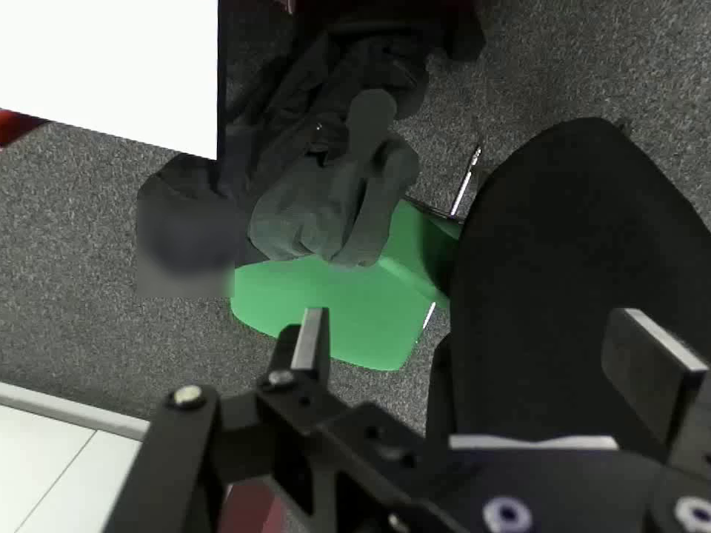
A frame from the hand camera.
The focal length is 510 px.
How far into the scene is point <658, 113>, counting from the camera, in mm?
Roughly 1148 millimetres.
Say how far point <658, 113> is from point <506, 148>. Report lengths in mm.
Roughly 340 millimetres.
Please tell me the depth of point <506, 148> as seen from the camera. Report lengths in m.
Roughly 1.26 metres.
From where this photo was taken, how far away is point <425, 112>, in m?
Roughly 1.24 metres.
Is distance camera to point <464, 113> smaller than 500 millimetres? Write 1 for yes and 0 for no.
0
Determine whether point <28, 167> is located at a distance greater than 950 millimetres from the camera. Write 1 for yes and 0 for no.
1
